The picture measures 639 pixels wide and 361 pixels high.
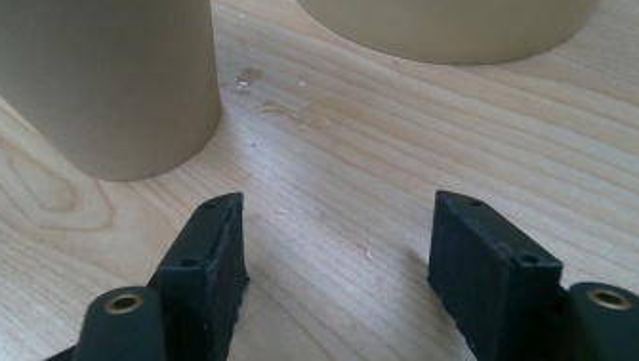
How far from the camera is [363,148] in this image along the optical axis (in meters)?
0.131

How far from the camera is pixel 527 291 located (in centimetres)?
6.5

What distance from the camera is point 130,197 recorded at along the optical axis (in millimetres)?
118

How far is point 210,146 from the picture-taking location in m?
0.130

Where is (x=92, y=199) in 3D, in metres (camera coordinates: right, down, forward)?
(-0.066, 0.006, 0.118)

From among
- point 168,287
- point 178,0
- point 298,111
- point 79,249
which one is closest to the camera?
point 168,287

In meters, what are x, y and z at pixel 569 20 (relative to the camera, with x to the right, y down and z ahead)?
(0.088, -0.056, 0.151)

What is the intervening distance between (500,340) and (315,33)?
0.129 metres

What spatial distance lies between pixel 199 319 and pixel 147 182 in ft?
0.231

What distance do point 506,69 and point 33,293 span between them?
16.5 centimetres

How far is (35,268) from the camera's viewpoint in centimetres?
10.6

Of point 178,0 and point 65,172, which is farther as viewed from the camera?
point 65,172

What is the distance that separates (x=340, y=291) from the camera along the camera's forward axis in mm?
105

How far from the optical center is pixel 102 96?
0.299 ft

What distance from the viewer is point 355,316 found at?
0.102 metres

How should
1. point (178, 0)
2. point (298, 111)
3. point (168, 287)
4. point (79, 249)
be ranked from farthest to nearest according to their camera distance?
point (298, 111)
point (79, 249)
point (178, 0)
point (168, 287)

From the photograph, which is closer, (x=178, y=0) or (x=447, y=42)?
(x=178, y=0)

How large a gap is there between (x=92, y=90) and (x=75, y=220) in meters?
0.044

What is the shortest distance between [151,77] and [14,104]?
3.5cm

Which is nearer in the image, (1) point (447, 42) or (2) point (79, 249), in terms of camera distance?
(2) point (79, 249)

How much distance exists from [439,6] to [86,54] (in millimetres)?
106

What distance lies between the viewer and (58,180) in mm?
121

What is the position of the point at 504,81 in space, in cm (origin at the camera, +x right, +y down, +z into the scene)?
(6.5, -3.5, 15.0)
